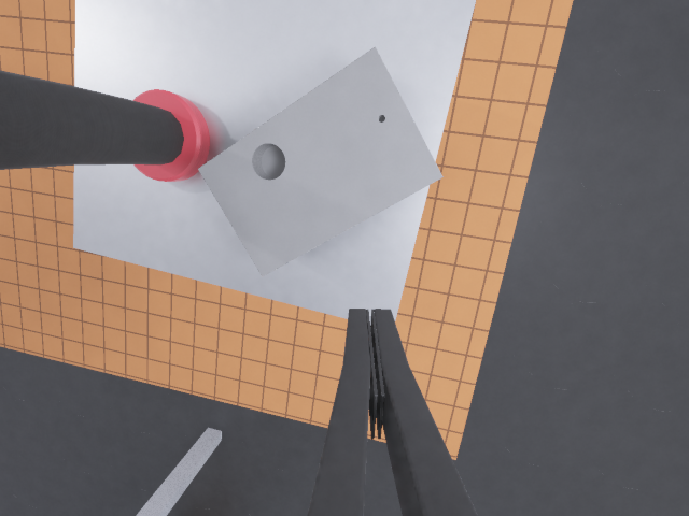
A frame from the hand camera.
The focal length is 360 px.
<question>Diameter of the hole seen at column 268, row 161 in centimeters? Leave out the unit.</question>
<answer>2.9</answer>
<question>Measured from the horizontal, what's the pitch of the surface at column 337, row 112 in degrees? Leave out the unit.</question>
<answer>0</answer>
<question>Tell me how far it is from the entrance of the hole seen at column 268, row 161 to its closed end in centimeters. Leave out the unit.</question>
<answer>1.9</answer>
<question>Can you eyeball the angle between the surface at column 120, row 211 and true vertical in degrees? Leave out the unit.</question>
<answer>90</answer>
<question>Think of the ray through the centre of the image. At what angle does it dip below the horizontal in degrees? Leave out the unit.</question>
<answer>74</answer>
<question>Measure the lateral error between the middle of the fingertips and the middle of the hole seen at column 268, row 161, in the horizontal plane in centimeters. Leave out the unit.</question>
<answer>12.1</answer>
